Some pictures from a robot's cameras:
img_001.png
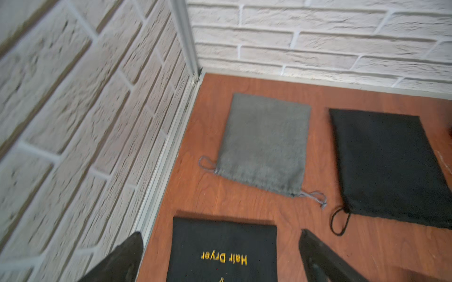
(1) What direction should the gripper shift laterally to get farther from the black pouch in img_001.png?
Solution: left
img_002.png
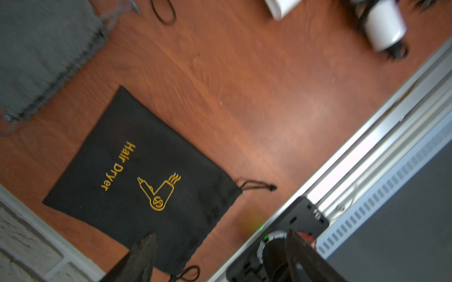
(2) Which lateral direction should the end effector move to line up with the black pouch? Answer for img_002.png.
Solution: left
